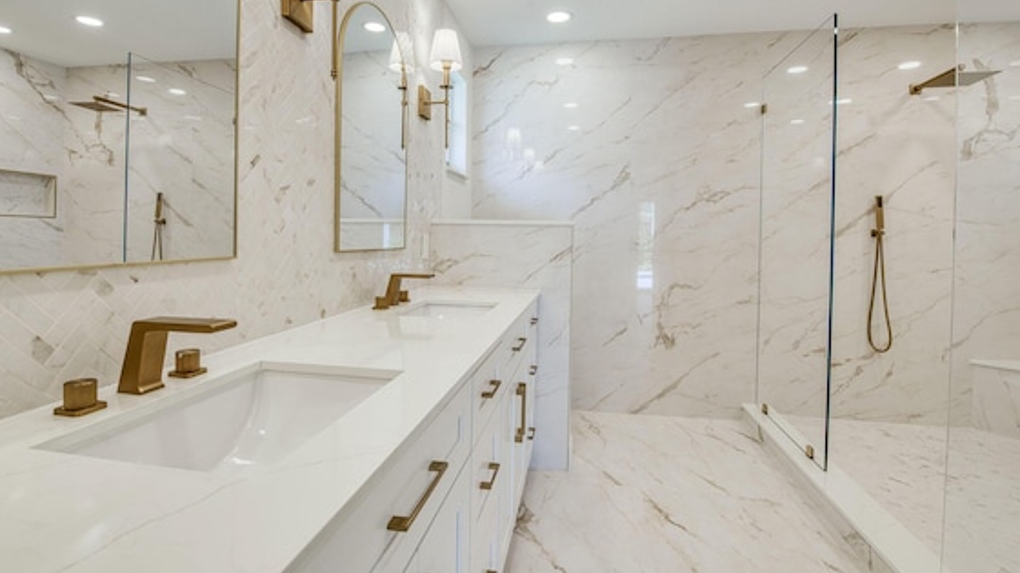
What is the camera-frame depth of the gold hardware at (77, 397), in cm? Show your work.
Edge pixels: (54, 408), (105, 408)
True size across the view ≈ 7.5 cm
Size in pixels = 105 - 54 = 51 px
Focal length ≈ 500 px
Depth = focal length * true size / size in pixels = 500 * 7.5 / 51 = 73.5 cm
